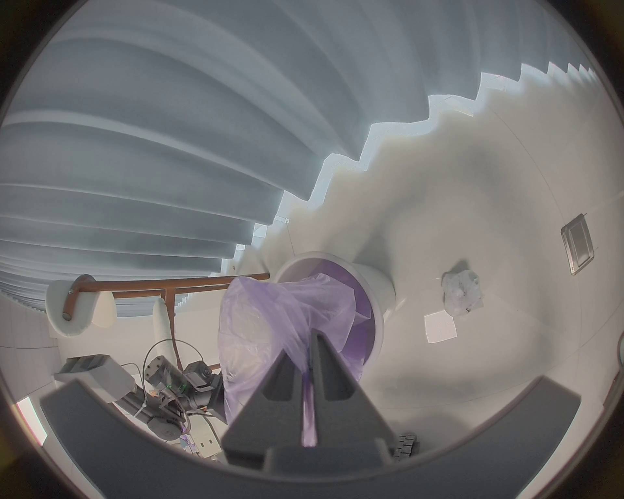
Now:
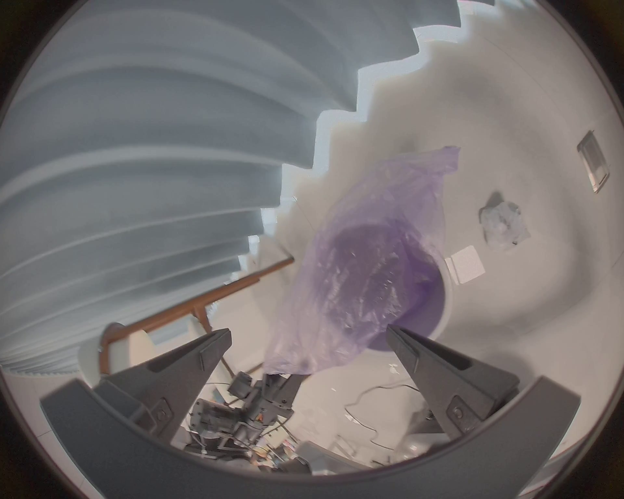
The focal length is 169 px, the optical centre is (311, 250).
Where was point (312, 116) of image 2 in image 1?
[321, 154]
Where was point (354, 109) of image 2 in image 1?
[357, 159]
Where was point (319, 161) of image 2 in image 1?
[316, 196]
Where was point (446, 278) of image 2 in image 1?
[379, 323]
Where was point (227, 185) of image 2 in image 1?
[230, 191]
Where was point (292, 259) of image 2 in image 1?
[267, 275]
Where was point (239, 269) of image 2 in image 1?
[218, 270]
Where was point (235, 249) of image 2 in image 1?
[220, 250]
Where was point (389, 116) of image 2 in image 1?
[386, 172]
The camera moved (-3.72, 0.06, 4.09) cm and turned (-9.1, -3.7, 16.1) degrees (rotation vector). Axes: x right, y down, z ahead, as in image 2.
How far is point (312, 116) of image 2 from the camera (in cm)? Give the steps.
In image 1: (321, 154)
Lens distortion: too large to triangulate
Depth ~ 39.7 cm
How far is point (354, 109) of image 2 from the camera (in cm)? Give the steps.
In image 1: (357, 159)
Lens distortion: too large to triangulate
Depth ~ 34.7 cm
